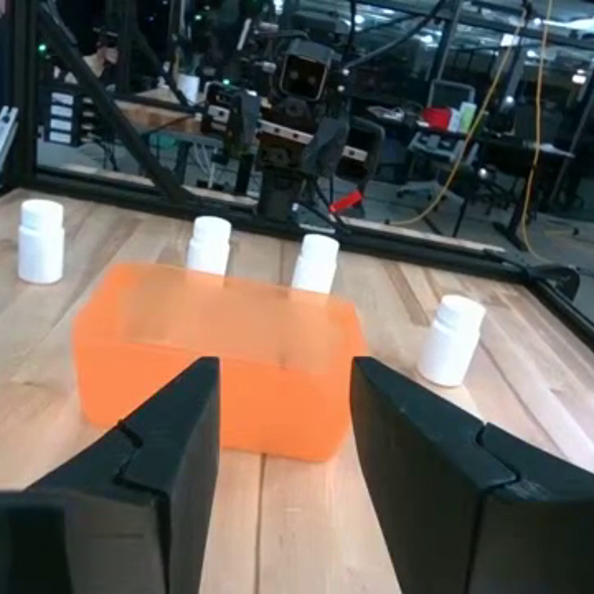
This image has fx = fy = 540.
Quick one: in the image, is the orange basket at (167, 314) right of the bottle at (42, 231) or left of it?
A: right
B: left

A

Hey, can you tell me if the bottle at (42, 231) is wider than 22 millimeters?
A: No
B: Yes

B

